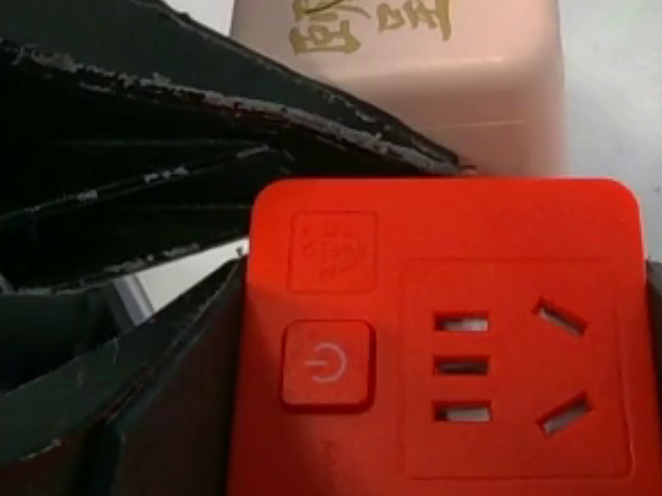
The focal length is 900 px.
In the comparison between the point at x=533, y=465 and the point at x=311, y=16, the closer to the camera is the point at x=533, y=465.
Relative to the camera, the point at x=561, y=325 sits at a depth of 0.127 m.
The point at x=298, y=463 sits 0.125 m from the camera.
From the look of it, the point at x=159, y=127 is 0.144 m from the camera.
The point at x=495, y=1 appears at a camera distance of 0.140 m.
Looking through the camera, the point at x=508, y=41 is about 0.138 m away.
